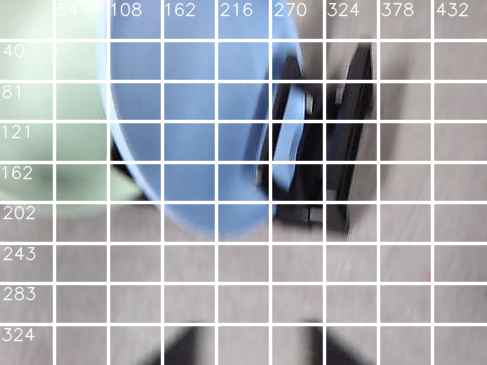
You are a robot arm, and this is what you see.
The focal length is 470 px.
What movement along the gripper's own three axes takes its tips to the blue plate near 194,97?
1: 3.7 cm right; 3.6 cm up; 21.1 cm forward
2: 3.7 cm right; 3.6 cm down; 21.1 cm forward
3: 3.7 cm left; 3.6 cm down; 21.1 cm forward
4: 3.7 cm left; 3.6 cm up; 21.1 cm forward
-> 4
